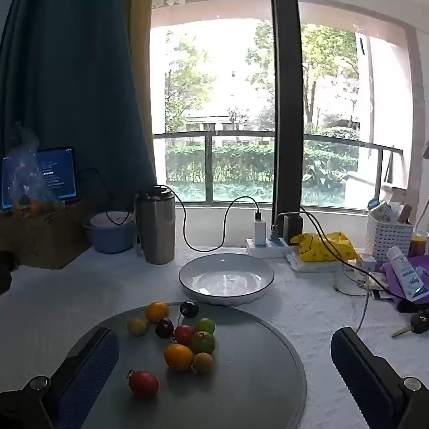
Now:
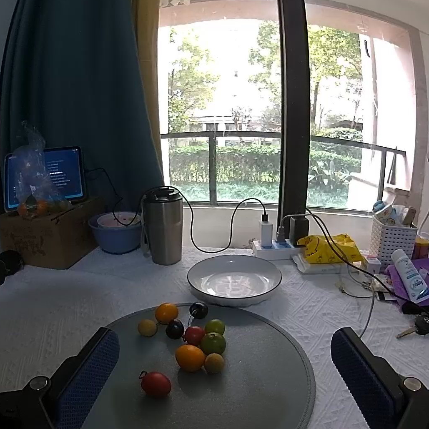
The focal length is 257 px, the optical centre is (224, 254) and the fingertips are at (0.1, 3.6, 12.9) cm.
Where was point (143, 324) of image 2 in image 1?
[132, 323]
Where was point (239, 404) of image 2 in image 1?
[228, 404]
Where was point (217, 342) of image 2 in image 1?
[206, 341]
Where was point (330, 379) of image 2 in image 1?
[322, 379]
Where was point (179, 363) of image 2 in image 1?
[167, 362]
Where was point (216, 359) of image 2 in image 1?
[205, 358]
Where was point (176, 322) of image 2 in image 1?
[166, 320]
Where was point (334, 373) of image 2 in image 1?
[327, 372]
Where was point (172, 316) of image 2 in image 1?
[162, 315]
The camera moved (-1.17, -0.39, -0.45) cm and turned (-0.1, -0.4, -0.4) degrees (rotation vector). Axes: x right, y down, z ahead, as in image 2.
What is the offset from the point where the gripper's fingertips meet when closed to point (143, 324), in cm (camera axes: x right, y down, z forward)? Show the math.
Match in image 1: (132, 323)
Lens distortion: small
Without the rotation = (132, 323) rotated by (0.1, 0.4, 0.4) degrees = (134, 322)
Disparity in x = 134 - 143 = -9 px, too small to triangulate
Depth ≈ 34.7 cm
Right of the camera ≈ -11.6 cm
Down from the camera ≈ 10.1 cm
From the fingertips = (right, down, depth) - fingertips = (-11.6, 10.1, 34.7) - (0.1, 3.6, 12.9) = (-11.7, 6.5, 21.8) cm
Between the fingers? no
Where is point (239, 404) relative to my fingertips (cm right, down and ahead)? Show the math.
Match in image 1: (228, 404)
Lens distortion: too large to triangulate
Depth ≈ 24.8 cm
Right of the camera ≈ 1.6 cm
Down from the camera ≈ 16.5 cm
From the fingertips = (right, down, depth) - fingertips = (1.6, 16.5, 24.8) - (0.1, 3.6, 12.9) = (1.5, 12.9, 11.9) cm
Between the fingers? no
